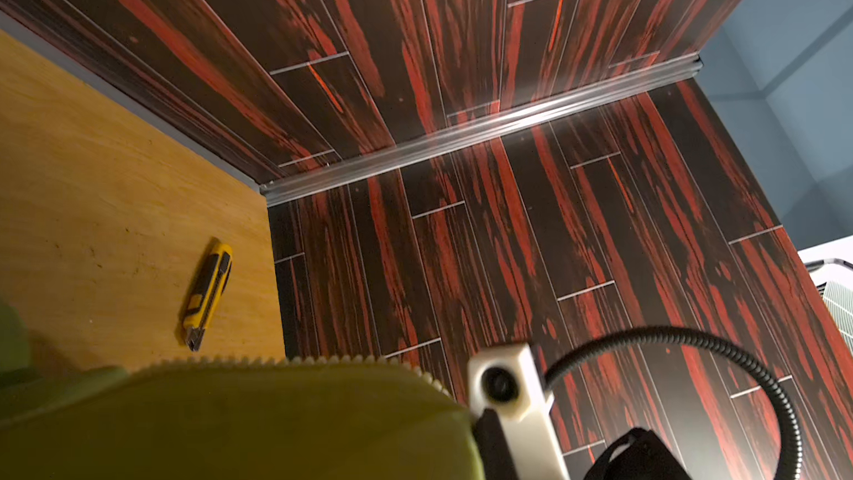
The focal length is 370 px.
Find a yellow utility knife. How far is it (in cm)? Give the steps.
Pixel: (210, 283)
Endpoints: (185, 343), (226, 244)
Size in pixels = sqrt((226 - 185)**2 + (343 - 244)**2) = 107 px
True size ~ 13.9 cm
Distance = focal length * true size / size in pixels = 370 * 13.9 / 107 = 48.1 cm
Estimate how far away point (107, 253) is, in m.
0.37
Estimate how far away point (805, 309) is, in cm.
65.9
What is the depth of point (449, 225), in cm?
73.8
